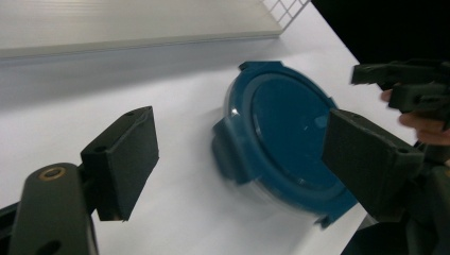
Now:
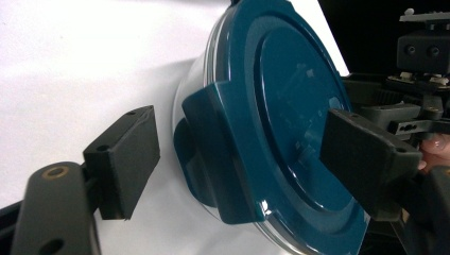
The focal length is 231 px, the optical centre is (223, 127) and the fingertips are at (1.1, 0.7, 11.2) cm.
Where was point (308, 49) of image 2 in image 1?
[298, 88]
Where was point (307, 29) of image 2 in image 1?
[295, 74]
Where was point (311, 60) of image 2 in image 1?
[300, 94]
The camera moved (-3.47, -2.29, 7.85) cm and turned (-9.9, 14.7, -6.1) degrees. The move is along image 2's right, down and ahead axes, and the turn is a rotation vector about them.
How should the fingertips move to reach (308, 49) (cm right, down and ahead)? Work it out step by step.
In image 1: (298, 88)
Lens distortion: small
With the camera's turn undone = (298, 88) rotated by (9.9, -14.7, 6.1) degrees = (244, 53)
Shift in x = 244 - 308 = -64 px
Pixels from centre = 244 - 223 = 21 px
Depth = (focal length × move right - pixels from centre × move ahead) / shift = (231 × (-3.47) - 21 × 7.85) / (-64) = (-801.57 - 164.85) / (-64) = -966.42 / (-64) = 15.1 cm
Right of the camera = (x - centre x) × depth / focal length = (308 - 223) × 15.1 / 231 = 5.6 cm
Down from the camera = (y - centre y) × depth / focal length = (49 - 127) × 15.1 / 231 = -5.1 cm
Offset = (right, down, depth) - fingertips = (5.6, -5.1, 15.1) - (1.1, 0.7, 11.2) = (4.5, -5.8, 3.9) cm
Is that point where the fingertips would close? no
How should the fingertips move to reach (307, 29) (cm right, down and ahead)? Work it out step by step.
In image 1: (295, 74)
Lens distortion: small
With the camera's turn undone = (295, 74) rotated by (9.9, -14.7, 6.1) degrees = (243, 39)
Shift in x = 243 - 307 = -64 px
Pixels from centre = 243 - 223 = 20 px
Depth = (focal length × move right - pixels from centre × move ahead) / shift = (231 × (-3.47) - 20 × 7.85) / (-64) = (-801.57 - 157) / (-64) = -958.57 / (-64) = 15.0 cm
Right of the camera = (x - centre x) × depth / focal length = (307 - 223) × 15.0 / 231 = 5.5 cm
Down from the camera = (y - centre y) × depth / focal length = (29 - 127) × 15.0 / 231 = -6.4 cm
Offset = (right, down, depth) - fingertips = (5.5, -6.4, 15.0) - (1.1, 0.7, 11.2) = (4.4, -7.1, 3.8) cm
Is that point where the fingertips would close? no
